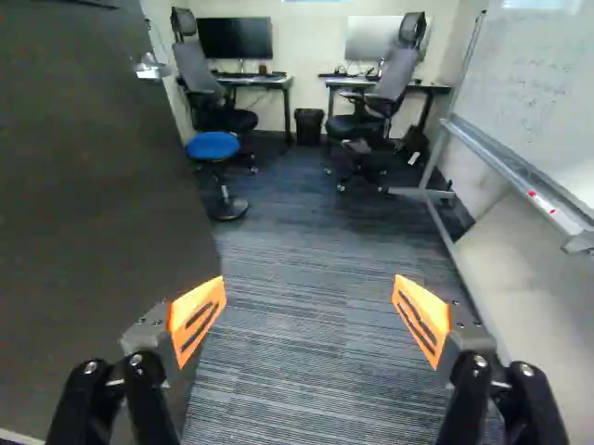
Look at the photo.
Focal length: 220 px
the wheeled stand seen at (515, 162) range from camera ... 910 millimetres
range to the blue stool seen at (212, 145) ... 1370 millimetres
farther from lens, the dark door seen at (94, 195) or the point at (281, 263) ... the point at (281, 263)
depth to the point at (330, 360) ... 957 millimetres
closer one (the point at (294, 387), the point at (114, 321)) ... the point at (114, 321)
